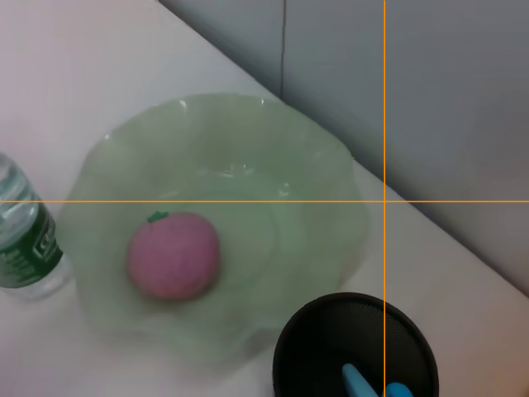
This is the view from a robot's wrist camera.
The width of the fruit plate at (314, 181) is 0.21 m.
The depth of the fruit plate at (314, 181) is 0.40 m.
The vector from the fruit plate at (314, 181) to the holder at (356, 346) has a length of 0.15 m.
